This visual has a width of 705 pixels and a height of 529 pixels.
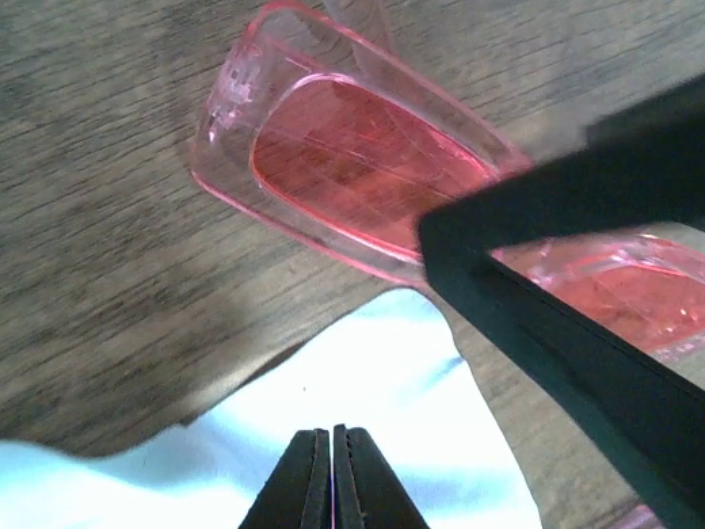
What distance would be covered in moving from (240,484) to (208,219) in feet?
0.203

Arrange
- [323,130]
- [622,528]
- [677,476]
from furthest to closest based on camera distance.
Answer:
[622,528] > [323,130] > [677,476]

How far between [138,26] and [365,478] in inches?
3.66

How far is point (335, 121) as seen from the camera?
0.120m

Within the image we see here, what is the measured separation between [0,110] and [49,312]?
0.039 meters

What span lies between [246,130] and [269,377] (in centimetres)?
5.5

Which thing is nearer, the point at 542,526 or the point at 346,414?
the point at 346,414

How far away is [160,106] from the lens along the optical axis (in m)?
0.106

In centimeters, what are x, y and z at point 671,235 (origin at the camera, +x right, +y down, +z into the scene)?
(9.4, -0.9, 16.0)

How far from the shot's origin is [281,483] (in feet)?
0.230

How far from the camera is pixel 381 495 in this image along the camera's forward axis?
0.067m

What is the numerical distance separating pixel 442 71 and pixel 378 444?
0.094m

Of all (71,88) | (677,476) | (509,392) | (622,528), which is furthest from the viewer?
(622,528)

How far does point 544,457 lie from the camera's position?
0.157m

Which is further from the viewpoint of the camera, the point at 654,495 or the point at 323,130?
the point at 323,130

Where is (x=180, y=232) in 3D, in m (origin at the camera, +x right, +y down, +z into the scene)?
(-0.036, -0.007, 0.110)

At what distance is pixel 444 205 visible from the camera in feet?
0.291

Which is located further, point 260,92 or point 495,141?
point 495,141

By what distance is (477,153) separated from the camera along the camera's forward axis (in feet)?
0.445

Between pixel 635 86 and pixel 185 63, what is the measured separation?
0.405 feet

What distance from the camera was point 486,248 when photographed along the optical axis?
0.082 metres

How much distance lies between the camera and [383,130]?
0.125 m

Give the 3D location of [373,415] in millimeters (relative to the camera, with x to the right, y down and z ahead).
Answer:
(5, 38, 133)
